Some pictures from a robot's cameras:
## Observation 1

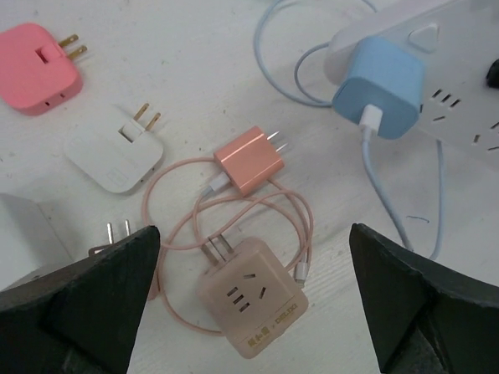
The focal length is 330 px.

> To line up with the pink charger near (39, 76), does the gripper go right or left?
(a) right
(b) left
b
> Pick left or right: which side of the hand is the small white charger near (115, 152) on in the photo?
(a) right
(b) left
b
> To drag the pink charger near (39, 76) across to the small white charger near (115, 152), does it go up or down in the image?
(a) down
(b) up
a
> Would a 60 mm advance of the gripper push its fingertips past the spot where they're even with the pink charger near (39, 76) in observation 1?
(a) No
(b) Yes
a
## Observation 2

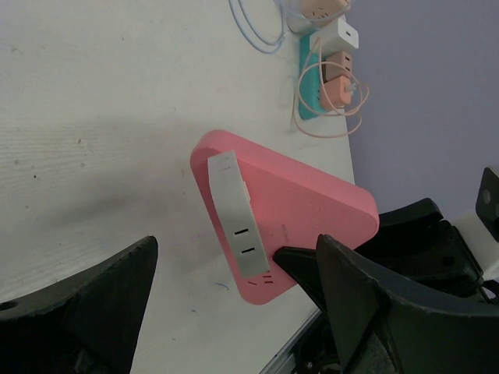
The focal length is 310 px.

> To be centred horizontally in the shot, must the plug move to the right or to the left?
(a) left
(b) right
a
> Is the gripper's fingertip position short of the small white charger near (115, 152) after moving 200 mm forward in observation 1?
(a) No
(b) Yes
a
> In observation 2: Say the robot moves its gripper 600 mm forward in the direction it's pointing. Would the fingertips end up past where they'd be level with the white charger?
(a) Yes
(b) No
a
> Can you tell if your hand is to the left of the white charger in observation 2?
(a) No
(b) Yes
b
